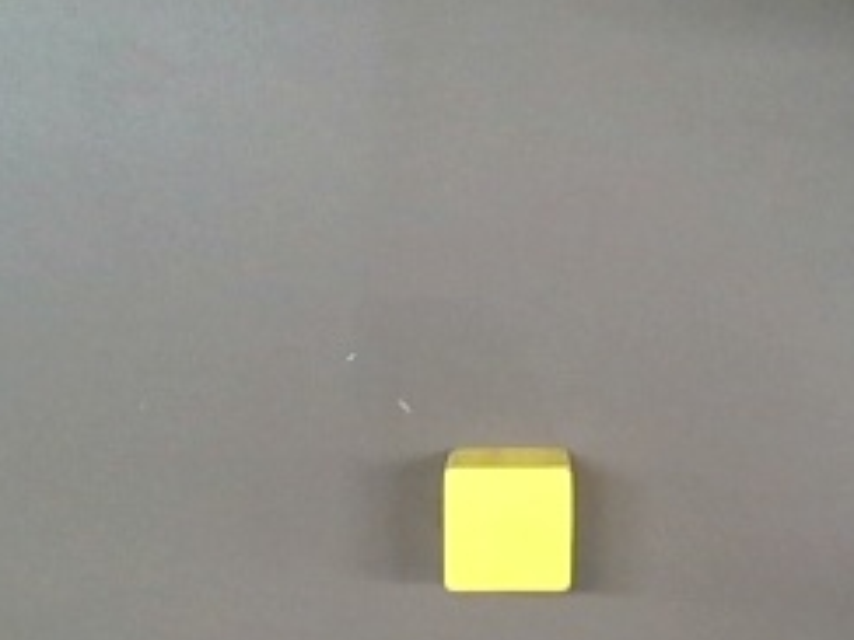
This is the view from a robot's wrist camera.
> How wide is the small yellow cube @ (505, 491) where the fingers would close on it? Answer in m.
0.048 meters.
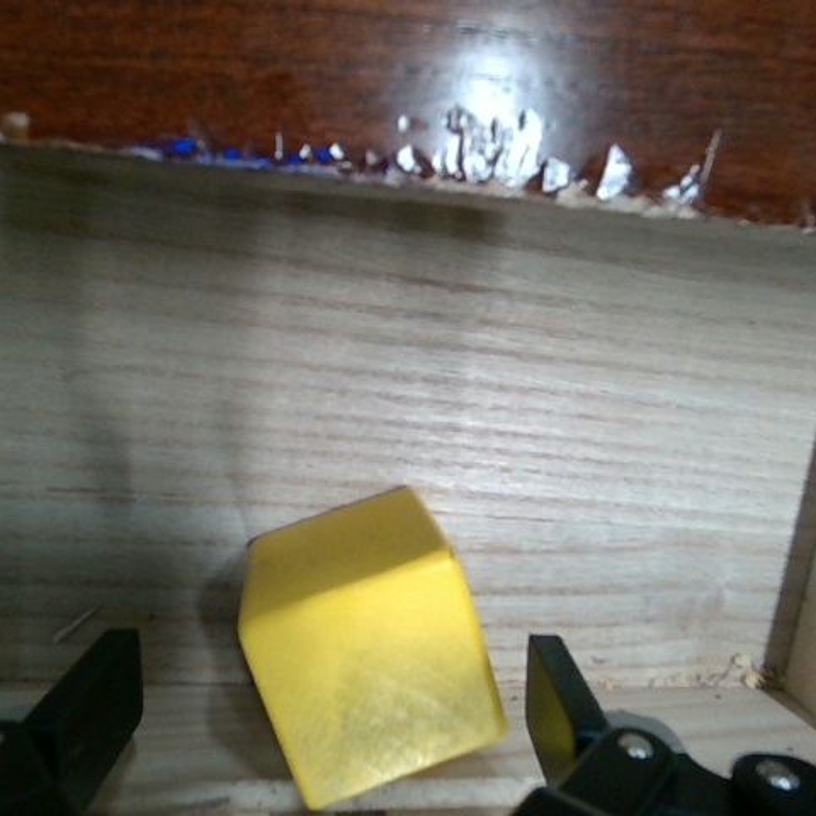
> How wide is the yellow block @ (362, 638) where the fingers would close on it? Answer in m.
0.048 meters.
